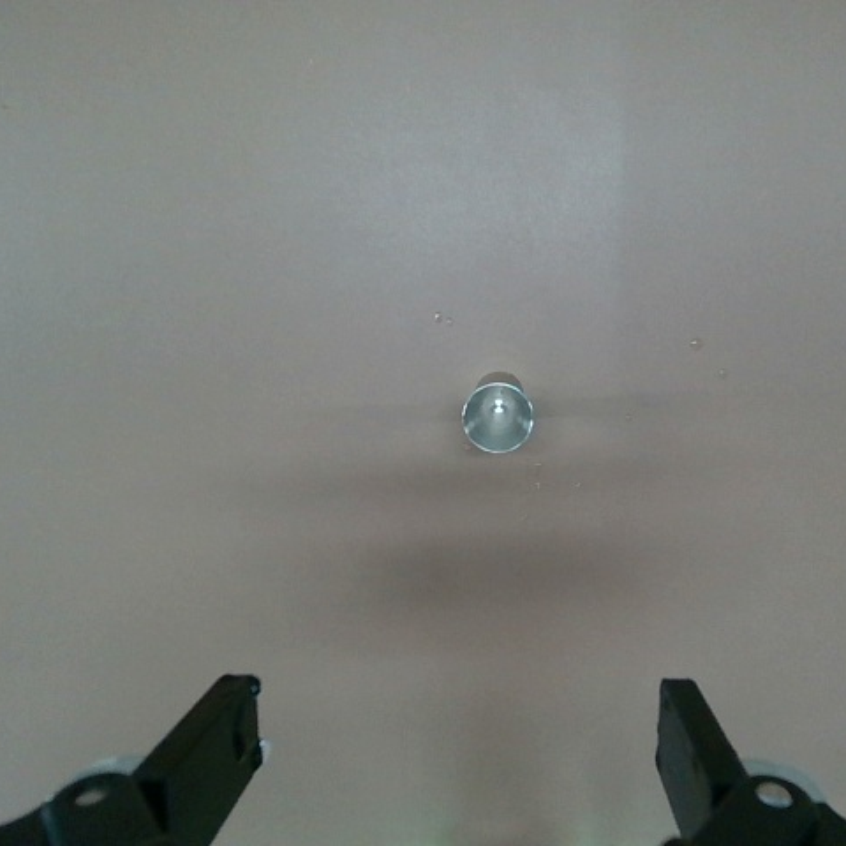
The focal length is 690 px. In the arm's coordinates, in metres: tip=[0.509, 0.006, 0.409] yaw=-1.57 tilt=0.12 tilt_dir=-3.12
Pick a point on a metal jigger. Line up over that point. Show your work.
Metal jigger: at (496, 418)
Going straight down, the gripper lands at: (491, 407)
Gap right in the image ≈ 0.003 m
Gap up in the image ≈ -0.009 m
Image right, in the arm's axes = (cos(yaw), sin(yaw)) = (cos(-1.57), sin(-1.57)) = (0.001, -1.000)
Image up, in the arm's axes = (-sin(yaw), cos(yaw)) = (1.000, 0.001)
Move = gap right × image right + gap up × image up = 0.003 × (0.001, -1.000) + (-0.009) × (1.000, 0.001) = (-0.009, -0.003) m
Target = tip + move = (0.509, 0.006) + (-0.009, -0.003) = (0.500, 0.003) m
Distance to move = √((-0.009)² + (-0.003)²) = 0.009 m
Lined up to begin with (within 0.02 m)? 0.009 < 0.02, so yes
